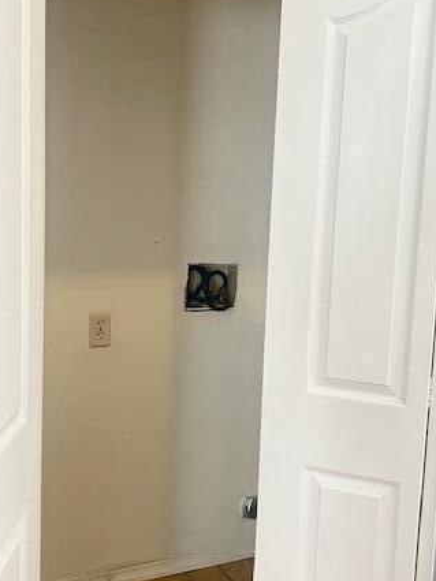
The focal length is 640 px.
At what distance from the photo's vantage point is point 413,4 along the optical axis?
4.40 ft

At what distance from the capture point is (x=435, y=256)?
1.38m

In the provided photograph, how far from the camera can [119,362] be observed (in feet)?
7.52

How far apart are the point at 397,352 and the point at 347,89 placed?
58 cm

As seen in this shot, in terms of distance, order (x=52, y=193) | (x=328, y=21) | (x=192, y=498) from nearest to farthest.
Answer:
(x=328, y=21), (x=52, y=193), (x=192, y=498)

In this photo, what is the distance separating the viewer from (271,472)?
1.53 m

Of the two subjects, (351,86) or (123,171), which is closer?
(351,86)

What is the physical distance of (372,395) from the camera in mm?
1457

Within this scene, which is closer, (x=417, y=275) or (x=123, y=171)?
(x=417, y=275)

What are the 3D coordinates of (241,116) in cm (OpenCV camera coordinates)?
(9, -65, 239)

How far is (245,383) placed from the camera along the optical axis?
255cm

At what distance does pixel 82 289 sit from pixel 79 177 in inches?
14.9

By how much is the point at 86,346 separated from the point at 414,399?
3.91 ft

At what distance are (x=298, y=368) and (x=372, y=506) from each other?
1.17ft

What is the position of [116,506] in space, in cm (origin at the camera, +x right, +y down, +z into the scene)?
(-37, 80, 237)

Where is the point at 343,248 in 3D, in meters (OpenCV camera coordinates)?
(0.28, -0.09, 1.43)

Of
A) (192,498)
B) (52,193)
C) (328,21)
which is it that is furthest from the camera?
(192,498)

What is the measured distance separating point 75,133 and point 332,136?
40.2 inches

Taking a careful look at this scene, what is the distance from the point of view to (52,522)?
2.25 metres

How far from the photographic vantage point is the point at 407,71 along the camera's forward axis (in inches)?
53.6

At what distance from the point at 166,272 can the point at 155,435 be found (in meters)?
0.61

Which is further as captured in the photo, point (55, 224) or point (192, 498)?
point (192, 498)

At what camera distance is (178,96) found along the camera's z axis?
2.27 meters
